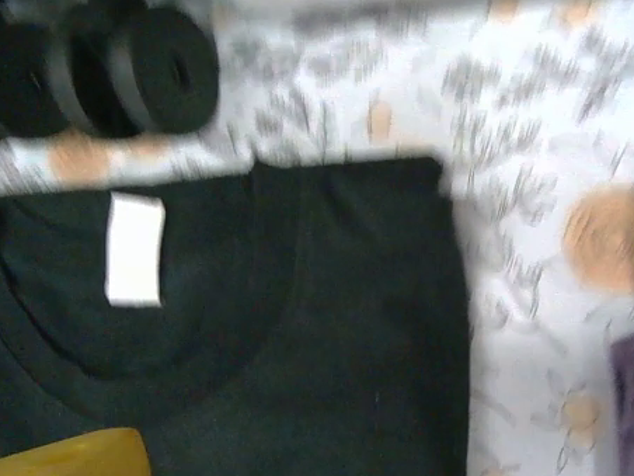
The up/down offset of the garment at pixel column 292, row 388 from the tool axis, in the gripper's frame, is 7.4 cm down.
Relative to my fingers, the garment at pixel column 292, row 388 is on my left.
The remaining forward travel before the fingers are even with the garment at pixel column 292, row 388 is 10.6 cm.
